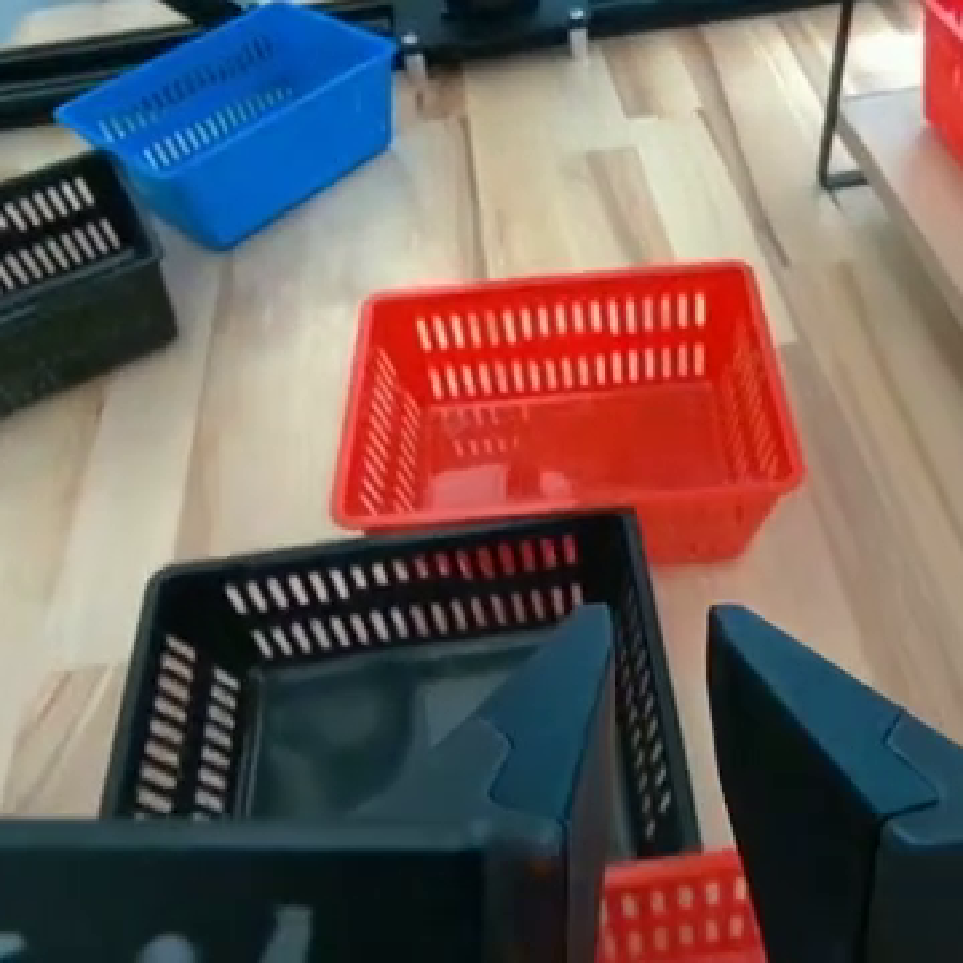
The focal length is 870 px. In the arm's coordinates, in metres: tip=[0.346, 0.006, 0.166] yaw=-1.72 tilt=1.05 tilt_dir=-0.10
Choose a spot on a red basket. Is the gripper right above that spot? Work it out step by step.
Red basket: pixel (568, 391)
Where the gripper would land: (676, 889)
Gap right in the picture ≈ -0.034 m
Gap up in the picture ≈ 0.212 m
Picture right, in the arm's axes = (cos(yaw), sin(yaw)) = (cos(-1.72), sin(-1.72)) = (-0.149, -0.989)
Picture up, in the arm's axes = (-sin(yaw), cos(yaw)) = (0.989, -0.149)
Move = gap right × picture right + gap up × picture up = -0.034 × (-0.149, -0.989) + 0.212 × (0.989, -0.149) = (0.215, 0.002) m
Target = tip + move = (0.346, 0.006) + (0.215, 0.002) = (0.561, 0.008) m
Length of the move = √(0.215² + 0.002²) = 0.215 m
Lined up (within 0.02 m)? 0.215 ≥ 0.02, so no
